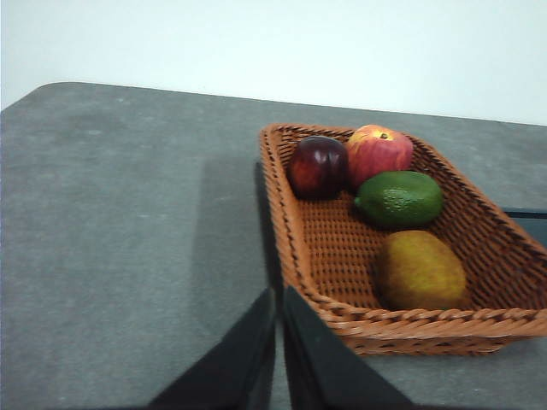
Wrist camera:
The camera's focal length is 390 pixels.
Query: Should a stitched panorama frame go on the left or right edge to reveal more space on the side of the gripper opposite the golden oval fruit?
Result: left
Query: If the wrist camera were rolled a half turn about its viewing axis before the shot, which side of the golden oval fruit would the dark purple plum-like fruit seen at <316, 167> appear on, right or left?
Result: right
Query: If you set aside whichever of the yellowish blush and the golden oval fruit is farther from the camera, is the yellowish blush what remains?
Result: no
Query: Which image half, left or right, should the arm drop a lid in so it is on the other side from the yellowish blush?
Result: left
Query: After a horizontal flip of this photo, the green avocado-like fruit seen at <399, 198> would be on which side of the gripper: left or right?
Result: left
Query: Scanning this photo from top to bottom, which do you reach first, the dark purple plum-like fruit seen at <316, 167> or the golden oval fruit?
Result: the dark purple plum-like fruit
